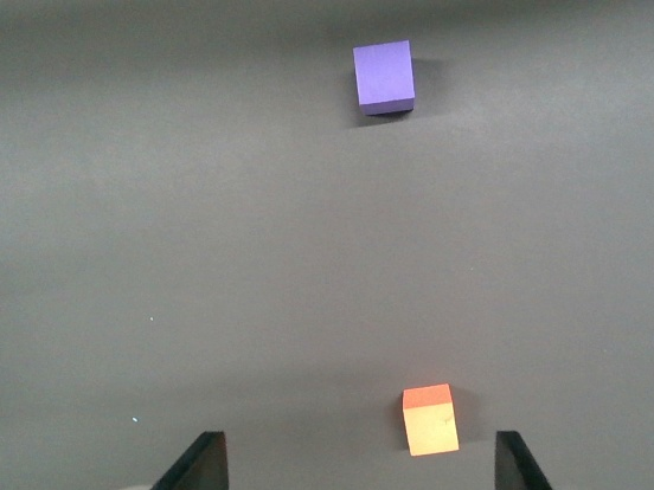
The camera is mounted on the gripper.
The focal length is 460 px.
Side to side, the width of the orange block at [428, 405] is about six centimetres.
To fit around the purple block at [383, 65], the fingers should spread six centimetres.
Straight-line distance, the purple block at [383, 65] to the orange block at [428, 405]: forty-one centimetres.
